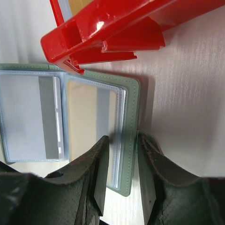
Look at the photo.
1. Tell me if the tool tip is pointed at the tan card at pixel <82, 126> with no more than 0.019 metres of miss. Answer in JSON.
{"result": false}
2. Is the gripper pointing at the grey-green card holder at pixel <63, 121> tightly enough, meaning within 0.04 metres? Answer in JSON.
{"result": false}
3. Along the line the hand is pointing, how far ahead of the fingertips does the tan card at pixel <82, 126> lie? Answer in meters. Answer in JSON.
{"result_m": 0.018}
